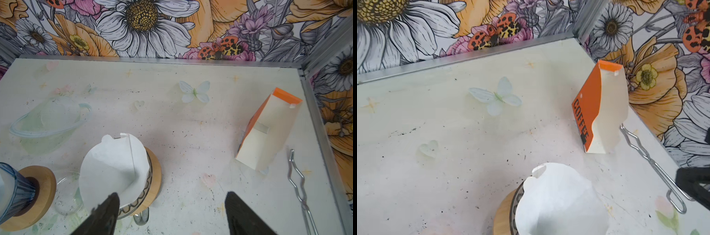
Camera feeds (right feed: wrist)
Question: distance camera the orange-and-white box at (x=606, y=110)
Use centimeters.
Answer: 45.8 centimeters.

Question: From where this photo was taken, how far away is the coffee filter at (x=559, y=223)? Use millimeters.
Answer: 295 millimeters.

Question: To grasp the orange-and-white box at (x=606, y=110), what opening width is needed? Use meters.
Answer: 0.116 meters.

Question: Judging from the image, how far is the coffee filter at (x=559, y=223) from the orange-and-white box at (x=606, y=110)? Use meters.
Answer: 0.258 meters.

